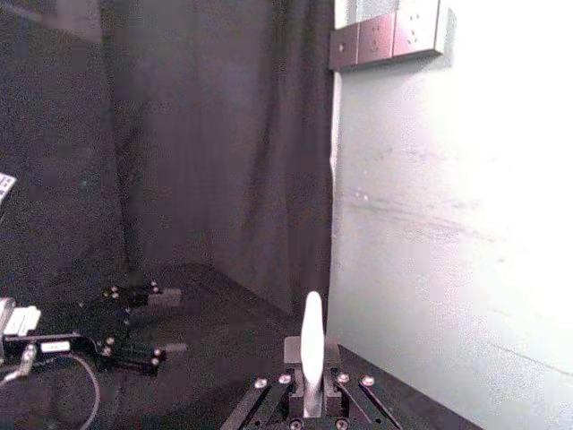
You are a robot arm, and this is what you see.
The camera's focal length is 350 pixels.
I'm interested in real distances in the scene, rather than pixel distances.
The direct distance between point (297, 53) and point (337, 202) works out to 14.8 inches.
The depth of point (113, 313) is 13.6 inches.
The range from the camera to point (337, 202) is 36.0 inches.
The distance between the lens and point (457, 116) is 26.0 inches.
Point (250, 318) lies at roughly 23.8 inches from the camera.
A straight line from point (226, 54) to point (38, 281) would be 24.3 inches long.
The camera sees point (226, 54) at a depth of 30.7 inches.
